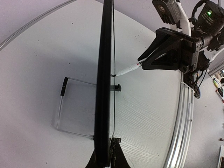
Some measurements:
What's nearer the camera in this picture, point [167, 61] or point [90, 56]?
[A] point [167, 61]
[B] point [90, 56]
A
In this picture, how far from the camera is point [181, 64]?
[A] 74.9 cm
[B] 19.9 cm
[C] 38.6 cm
B
Estimate the true distance between point [124, 65] and point [28, 48].
[A] 23.1 cm
[B] 14.7 cm
[C] 36.2 cm
[D] 9.4 cm
C
From where this photo was taken, how far away is point [124, 65]?
[A] 12.9 cm
[B] 23.6 cm
[C] 78.6 cm
[D] 43.1 cm
D
quick check: point [202, 36] or point [28, 48] closer to cam?
[A] point [28, 48]
[B] point [202, 36]
B
